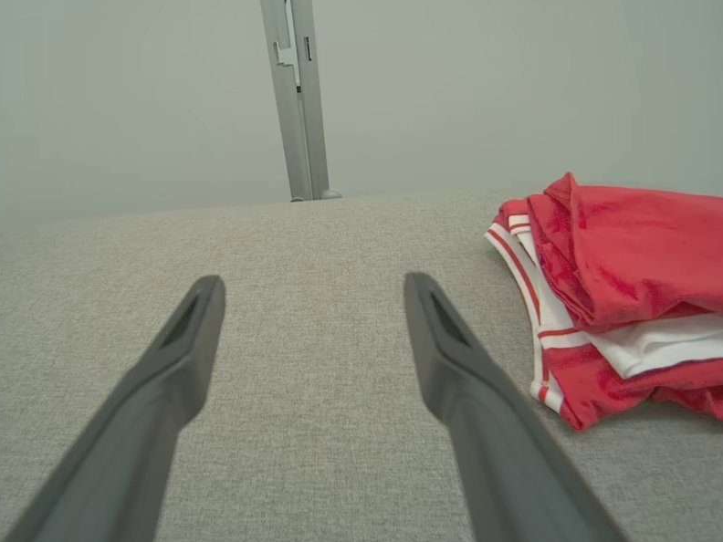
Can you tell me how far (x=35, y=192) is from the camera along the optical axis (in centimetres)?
78.9

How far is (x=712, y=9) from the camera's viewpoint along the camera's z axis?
69.4 cm

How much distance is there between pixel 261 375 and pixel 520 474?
22.1 centimetres

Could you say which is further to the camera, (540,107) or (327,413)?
(540,107)

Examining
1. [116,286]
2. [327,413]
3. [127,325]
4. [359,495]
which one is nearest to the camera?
[359,495]

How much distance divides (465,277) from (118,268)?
0.291m

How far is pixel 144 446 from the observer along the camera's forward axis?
6.6 cm

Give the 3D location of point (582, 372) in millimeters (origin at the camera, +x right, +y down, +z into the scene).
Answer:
(108, 50, 240)

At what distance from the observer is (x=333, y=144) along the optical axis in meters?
0.782

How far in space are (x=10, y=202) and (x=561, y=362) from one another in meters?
0.983

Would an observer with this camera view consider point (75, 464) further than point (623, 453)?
No

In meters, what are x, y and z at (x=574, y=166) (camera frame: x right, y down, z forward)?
(0.359, -0.179, 0.814)

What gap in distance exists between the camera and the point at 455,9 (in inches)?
26.63

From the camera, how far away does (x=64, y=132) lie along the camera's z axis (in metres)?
0.731

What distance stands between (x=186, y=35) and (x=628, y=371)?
2.368 feet

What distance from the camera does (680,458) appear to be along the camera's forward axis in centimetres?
23.0

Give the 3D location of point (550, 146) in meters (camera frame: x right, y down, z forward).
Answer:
(0.314, -0.210, 0.796)

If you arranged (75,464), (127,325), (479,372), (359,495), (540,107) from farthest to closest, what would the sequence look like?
(540,107)
(127,325)
(359,495)
(479,372)
(75,464)

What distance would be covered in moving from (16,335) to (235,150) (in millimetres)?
537

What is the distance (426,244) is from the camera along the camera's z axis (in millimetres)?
387

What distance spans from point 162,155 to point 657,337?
0.768 metres

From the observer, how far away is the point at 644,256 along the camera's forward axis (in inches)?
9.81

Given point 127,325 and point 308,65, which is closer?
point 127,325
